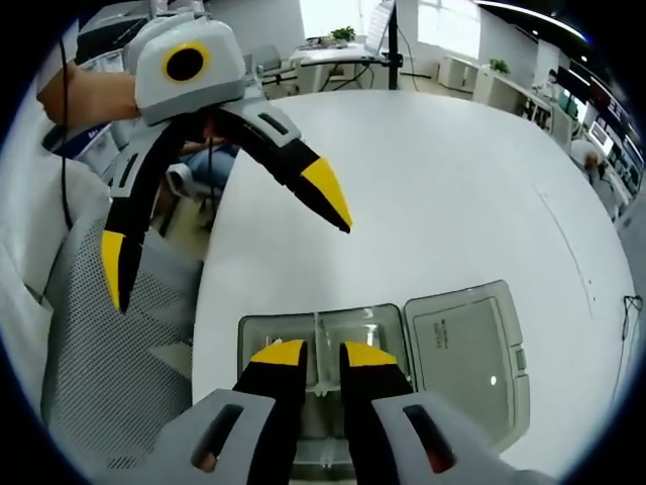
Work out which of the surface at [358, 183] and the surface at [278, 282] is closer to the camera. Answer: the surface at [278, 282]
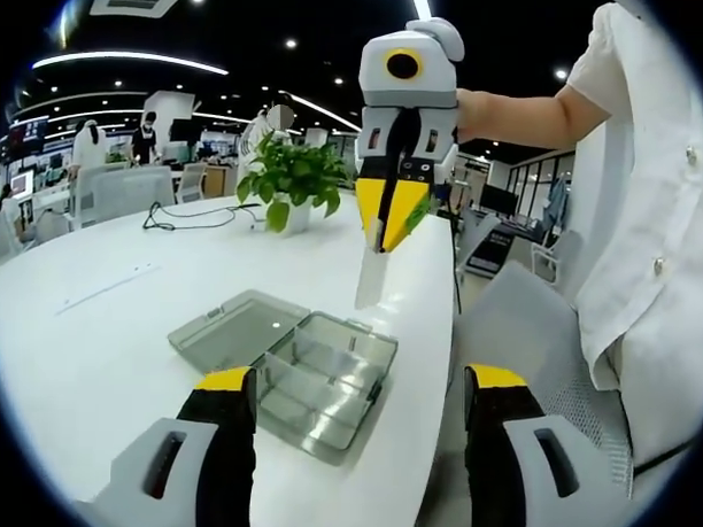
Work out which of the surface at [392, 350] and the surface at [353, 212] is closer to the camera. Answer: the surface at [392, 350]
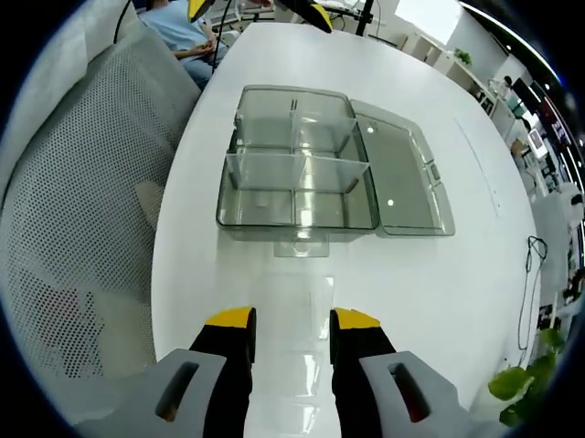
Work out which of the surface at [354, 84] and the surface at [430, 160] is closer to the camera. Answer: the surface at [430, 160]
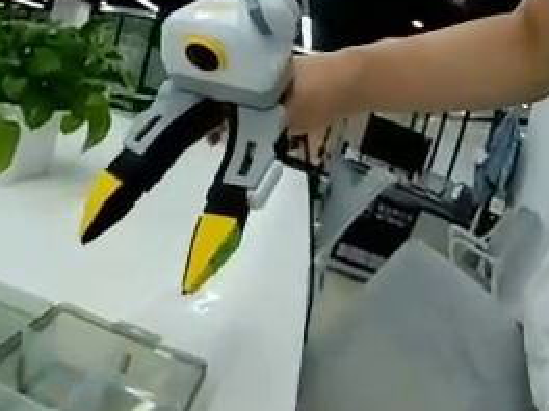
Work out which of the surface at [377, 250] and the surface at [107, 102] is closer to the camera. Answer: the surface at [107, 102]
